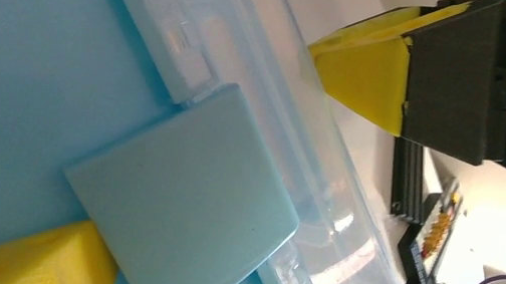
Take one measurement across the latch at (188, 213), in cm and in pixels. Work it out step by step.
Actual span: about 4.3 cm
Opposite edges: (113, 254), (274, 168)
Apparent span = sqrt((274 - 113)^2 + (254 - 168)^2) = 183 px
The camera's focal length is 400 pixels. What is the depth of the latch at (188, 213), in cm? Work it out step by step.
Depth = focal length * actual span / apparent span = 400 * 4.3 / 183 = 9.4 cm
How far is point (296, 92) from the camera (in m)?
0.141
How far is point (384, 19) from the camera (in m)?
0.191
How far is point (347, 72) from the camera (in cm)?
14.8
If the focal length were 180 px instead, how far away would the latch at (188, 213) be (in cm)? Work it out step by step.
Depth = focal length * actual span / apparent span = 180 * 4.3 / 183 = 4.2 cm
